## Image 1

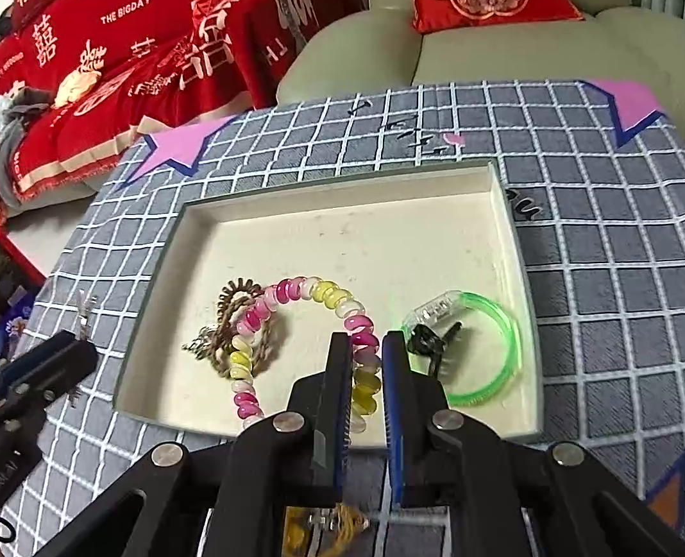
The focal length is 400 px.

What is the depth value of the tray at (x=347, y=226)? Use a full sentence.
The camera sees the tray at (x=347, y=226) at a depth of 0.329 meters.
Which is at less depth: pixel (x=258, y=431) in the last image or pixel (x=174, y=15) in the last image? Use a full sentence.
Pixel (x=258, y=431) in the last image and pixel (x=174, y=15) in the last image differ in depth, and the closer of them is pixel (x=258, y=431) in the last image.
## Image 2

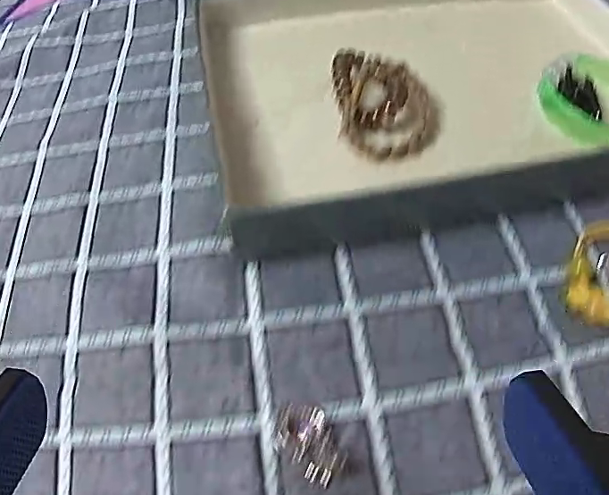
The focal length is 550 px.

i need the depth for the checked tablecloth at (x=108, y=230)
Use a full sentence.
The checked tablecloth at (x=108, y=230) has a depth from the camera of 0.253 meters.
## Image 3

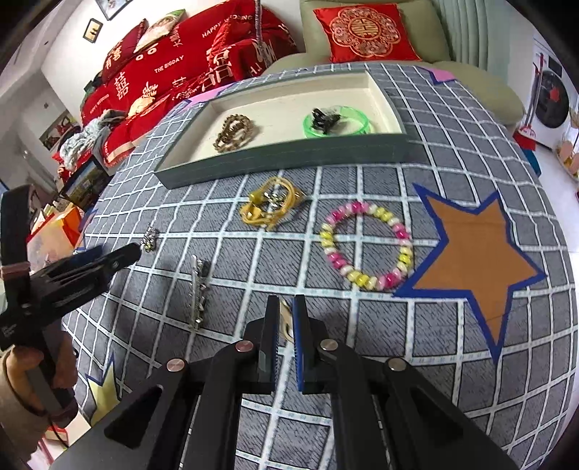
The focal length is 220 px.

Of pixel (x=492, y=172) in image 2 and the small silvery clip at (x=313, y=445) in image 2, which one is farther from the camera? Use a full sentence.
Seen from the camera, of the small silvery clip at (x=313, y=445) in image 2 and pixel (x=492, y=172) in image 2 the further one is pixel (x=492, y=172) in image 2.
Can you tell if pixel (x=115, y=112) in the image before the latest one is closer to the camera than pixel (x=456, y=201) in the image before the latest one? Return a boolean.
false
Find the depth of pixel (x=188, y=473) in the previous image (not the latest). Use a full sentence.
Pixel (x=188, y=473) in the previous image (not the latest) appears at a camera distance of 0.182 meters.
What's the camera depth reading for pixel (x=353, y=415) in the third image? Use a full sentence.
The range from the camera to pixel (x=353, y=415) in the third image is 0.044 meters.
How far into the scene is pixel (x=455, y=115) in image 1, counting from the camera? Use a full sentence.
The z-distance from the camera to pixel (x=455, y=115) in image 1 is 0.378 meters.
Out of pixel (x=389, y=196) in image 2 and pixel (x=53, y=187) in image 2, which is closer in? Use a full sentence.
In the comparison between pixel (x=389, y=196) in image 2 and pixel (x=53, y=187) in image 2, the closer to the camera is pixel (x=389, y=196) in image 2.
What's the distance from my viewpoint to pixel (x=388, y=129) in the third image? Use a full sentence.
The camera is separated from pixel (x=388, y=129) in the third image by 0.209 meters.
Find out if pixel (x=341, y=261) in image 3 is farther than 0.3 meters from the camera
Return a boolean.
false
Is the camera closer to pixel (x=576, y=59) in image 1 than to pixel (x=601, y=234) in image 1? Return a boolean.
false
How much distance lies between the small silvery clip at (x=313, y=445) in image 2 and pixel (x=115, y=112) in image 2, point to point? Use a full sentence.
Pixel (x=115, y=112) in image 2 lies at a distance from the small silvery clip at (x=313, y=445) in image 2 of about 0.229 meters.
